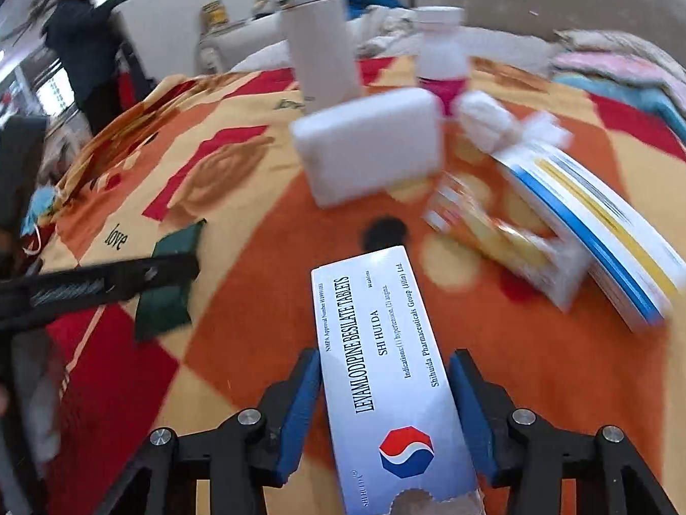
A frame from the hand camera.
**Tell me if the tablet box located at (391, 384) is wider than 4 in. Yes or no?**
No

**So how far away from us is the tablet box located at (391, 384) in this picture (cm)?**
Around 10.3 cm

